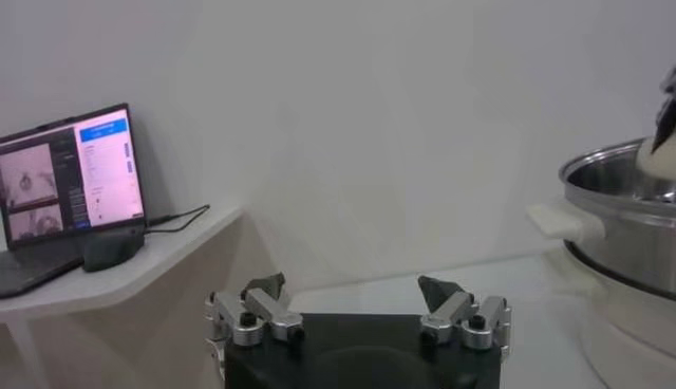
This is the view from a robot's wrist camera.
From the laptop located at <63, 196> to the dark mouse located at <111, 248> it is 13.4 in.
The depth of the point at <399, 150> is 25.0 in.
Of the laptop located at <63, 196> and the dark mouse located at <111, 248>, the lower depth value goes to the dark mouse.
